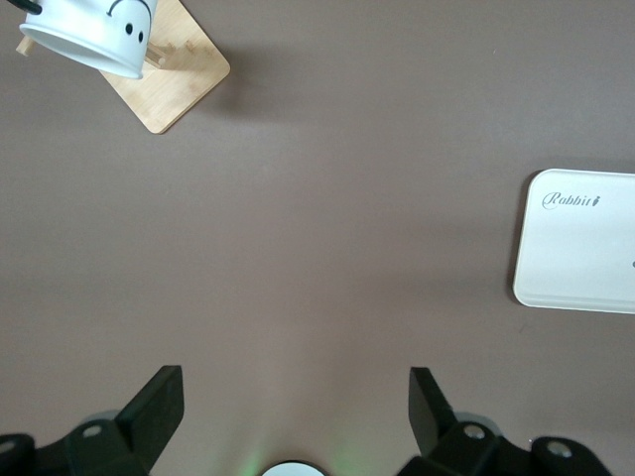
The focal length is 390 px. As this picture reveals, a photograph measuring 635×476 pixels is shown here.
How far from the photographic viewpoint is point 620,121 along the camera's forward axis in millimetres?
577

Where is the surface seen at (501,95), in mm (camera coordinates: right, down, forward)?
(273, -221, 575)

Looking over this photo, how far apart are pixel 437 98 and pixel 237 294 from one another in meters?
0.442

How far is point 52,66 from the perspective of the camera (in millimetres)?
587

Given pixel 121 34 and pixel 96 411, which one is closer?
pixel 121 34

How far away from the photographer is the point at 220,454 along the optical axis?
69.8 cm

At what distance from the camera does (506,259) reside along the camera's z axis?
619 millimetres

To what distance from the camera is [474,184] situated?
0.600 meters

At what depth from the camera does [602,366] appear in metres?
0.646

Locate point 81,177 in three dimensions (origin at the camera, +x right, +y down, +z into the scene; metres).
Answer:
(-0.385, -0.105, 0.615)

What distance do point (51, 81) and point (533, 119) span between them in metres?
0.744

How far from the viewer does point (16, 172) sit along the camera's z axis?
617 millimetres

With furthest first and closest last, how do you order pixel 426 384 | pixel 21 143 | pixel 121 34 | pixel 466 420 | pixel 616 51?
pixel 21 143 > pixel 616 51 > pixel 121 34 > pixel 426 384 > pixel 466 420

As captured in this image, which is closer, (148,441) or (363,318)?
(148,441)

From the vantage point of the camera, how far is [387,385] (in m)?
0.664

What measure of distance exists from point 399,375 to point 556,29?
0.589 m

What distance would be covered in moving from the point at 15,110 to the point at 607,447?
1.139 meters

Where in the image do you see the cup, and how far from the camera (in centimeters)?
[91,36], 30.9 centimeters
